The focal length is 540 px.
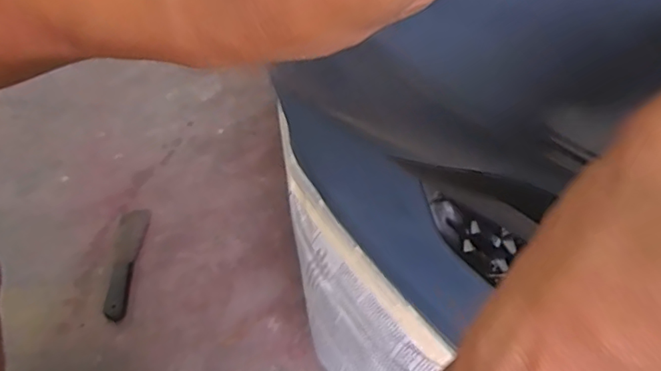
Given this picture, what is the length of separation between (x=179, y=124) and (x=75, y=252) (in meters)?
0.31

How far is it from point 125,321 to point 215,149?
34.5 centimetres

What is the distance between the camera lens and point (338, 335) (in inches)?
23.05

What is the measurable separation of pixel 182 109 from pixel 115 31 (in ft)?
3.11

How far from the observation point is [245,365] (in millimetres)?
749

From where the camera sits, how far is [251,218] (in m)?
0.90

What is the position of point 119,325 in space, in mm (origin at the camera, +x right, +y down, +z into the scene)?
(-327, 217, 827)

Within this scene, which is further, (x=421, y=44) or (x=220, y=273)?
(x=220, y=273)

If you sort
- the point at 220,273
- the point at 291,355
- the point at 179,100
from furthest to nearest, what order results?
the point at 179,100, the point at 220,273, the point at 291,355

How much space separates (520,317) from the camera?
0.16 meters

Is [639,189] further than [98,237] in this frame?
No

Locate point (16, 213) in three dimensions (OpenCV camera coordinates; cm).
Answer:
(-59.4, 5.2, 101.1)

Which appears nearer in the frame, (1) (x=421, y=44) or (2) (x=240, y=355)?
(1) (x=421, y=44)

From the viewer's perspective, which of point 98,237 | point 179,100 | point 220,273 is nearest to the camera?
point 220,273

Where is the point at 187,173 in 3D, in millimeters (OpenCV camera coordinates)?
(-263, -22, 986)

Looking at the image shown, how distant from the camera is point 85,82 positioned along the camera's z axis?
47.29 inches

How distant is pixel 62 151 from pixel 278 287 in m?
0.59

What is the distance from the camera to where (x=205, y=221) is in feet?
3.00

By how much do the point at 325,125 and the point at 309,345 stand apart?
326 mm

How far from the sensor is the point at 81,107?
117.8 centimetres

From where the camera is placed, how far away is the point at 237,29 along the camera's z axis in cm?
19.6

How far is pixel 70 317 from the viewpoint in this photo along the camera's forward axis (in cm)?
85.2

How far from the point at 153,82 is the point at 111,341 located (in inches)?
23.11
